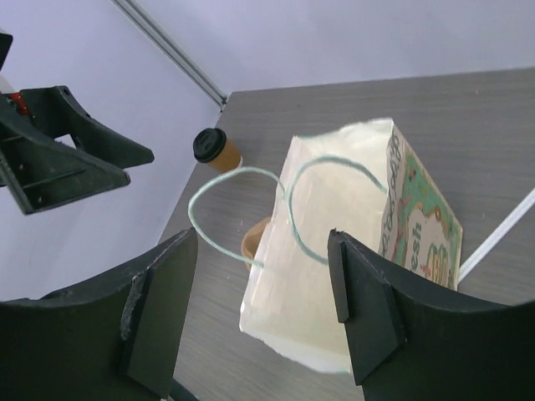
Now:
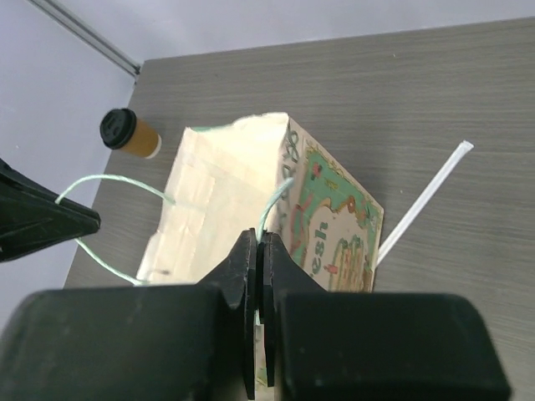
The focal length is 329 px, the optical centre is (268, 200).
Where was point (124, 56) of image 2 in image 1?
[215, 87]
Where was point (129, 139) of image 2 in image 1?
[218, 155]
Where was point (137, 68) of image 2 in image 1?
[224, 98]
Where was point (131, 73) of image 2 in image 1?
[218, 103]
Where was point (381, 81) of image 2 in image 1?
[463, 114]
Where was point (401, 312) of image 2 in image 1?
on the gripper
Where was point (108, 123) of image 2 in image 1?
[200, 140]
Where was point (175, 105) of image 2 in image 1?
[257, 130]
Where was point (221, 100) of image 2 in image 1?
[303, 127]
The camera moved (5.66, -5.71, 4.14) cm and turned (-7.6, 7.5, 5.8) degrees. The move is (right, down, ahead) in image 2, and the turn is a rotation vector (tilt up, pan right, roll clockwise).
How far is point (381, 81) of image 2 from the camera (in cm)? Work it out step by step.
In image 1: (463, 114)
Lens distortion: small
Corrected for the turn = (463, 114) rotated by (7.6, -7.5, -5.8) degrees = (405, 56)
Disparity in y = 56 - 81 = -25 px
Pixels from centre = 56 - 200 = -144 px
Depth = (focal length * move down - pixels from centre * move ahead) / disparity = (329 * (-5.71) - (-144) * 4.14) / (-25) = (-1878.59 - (-596.16)) / (-25) = -1282.43 / (-25) = 51.3 cm
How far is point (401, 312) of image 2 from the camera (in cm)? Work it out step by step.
In image 1: it moves with the camera, so can't triangulate
Estimated depth ≈ 3.4 cm
